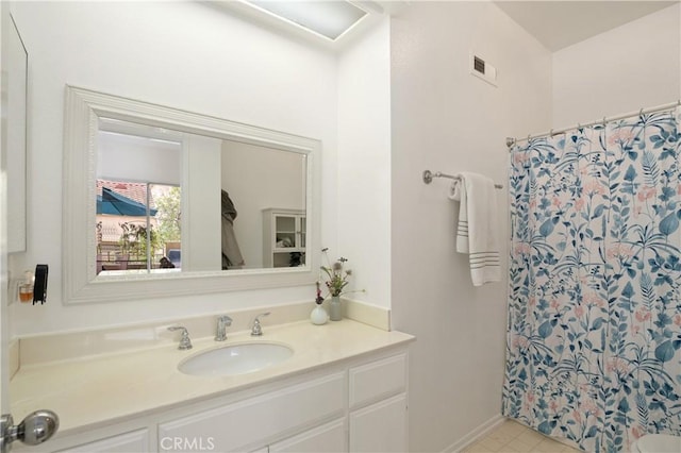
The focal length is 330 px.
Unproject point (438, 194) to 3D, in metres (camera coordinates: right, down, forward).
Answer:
(0.55, -0.18, 1.86)

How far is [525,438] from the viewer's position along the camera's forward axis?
210cm

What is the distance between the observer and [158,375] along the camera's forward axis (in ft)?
3.66

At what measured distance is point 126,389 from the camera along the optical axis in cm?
101

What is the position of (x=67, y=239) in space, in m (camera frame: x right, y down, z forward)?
(-1.01, 0.05, 1.24)

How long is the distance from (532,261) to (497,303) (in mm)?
358

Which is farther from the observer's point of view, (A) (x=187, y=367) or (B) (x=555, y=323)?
(B) (x=555, y=323)

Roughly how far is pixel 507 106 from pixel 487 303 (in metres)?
1.33

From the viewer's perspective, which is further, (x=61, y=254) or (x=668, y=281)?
(x=668, y=281)

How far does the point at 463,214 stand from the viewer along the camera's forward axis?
1.82 meters

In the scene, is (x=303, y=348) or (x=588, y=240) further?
(x=588, y=240)

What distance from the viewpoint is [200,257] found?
152 centimetres

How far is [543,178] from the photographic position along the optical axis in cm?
212

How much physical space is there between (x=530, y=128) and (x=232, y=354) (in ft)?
8.22

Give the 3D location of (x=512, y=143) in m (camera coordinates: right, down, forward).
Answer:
(1.18, -0.57, 2.28)

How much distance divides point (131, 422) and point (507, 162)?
242 cm

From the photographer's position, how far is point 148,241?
1401mm

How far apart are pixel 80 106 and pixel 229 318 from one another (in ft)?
3.39

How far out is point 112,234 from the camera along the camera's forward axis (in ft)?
4.39

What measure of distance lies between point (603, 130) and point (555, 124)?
88 cm

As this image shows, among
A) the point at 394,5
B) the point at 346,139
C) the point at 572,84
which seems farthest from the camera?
the point at 572,84

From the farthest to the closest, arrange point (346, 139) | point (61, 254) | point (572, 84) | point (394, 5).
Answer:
point (572, 84), point (346, 139), point (394, 5), point (61, 254)

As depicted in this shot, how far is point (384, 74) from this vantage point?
1.68m
